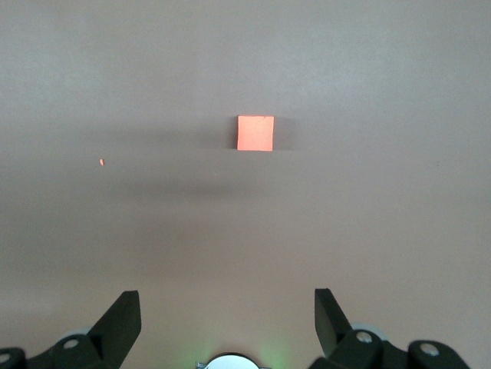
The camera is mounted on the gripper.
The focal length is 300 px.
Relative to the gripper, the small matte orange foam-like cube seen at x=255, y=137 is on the right.
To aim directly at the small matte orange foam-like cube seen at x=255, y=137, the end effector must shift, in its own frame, up.
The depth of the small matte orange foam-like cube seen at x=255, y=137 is 52.1cm.
